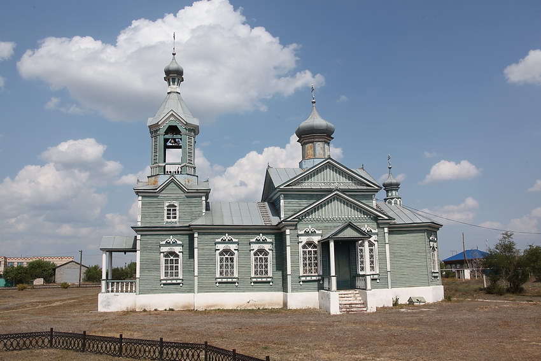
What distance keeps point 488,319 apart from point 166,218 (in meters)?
14.8

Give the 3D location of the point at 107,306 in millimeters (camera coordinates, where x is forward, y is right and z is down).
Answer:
(22234, -7632, 5891)

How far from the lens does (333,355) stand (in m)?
11.1

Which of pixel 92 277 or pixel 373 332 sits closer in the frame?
pixel 373 332

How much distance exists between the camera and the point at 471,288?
107 ft

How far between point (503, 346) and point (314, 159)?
16.2 meters

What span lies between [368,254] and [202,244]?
7944mm

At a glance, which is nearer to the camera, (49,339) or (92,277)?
(49,339)

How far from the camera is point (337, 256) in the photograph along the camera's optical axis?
2345 centimetres

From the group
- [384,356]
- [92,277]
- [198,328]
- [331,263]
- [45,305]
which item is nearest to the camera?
[384,356]

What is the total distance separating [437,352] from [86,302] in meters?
23.4

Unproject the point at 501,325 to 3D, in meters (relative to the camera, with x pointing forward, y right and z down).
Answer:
(15.23, 7.39, 4.65)

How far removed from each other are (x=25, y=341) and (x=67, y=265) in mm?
69619

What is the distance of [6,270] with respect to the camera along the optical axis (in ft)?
226

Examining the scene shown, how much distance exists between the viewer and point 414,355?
1095cm

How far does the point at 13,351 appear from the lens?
38.5ft

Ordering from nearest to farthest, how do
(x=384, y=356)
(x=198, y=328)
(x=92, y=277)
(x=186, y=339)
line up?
(x=384, y=356), (x=186, y=339), (x=198, y=328), (x=92, y=277)

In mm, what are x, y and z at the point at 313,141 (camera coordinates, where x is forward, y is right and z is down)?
(27172, 2454, -2254)

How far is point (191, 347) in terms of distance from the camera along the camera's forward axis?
1016cm

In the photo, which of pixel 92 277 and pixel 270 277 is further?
pixel 92 277

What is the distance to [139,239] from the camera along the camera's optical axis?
75.4 ft

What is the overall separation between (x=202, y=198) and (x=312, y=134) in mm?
7513

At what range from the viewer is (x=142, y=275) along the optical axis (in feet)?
74.5
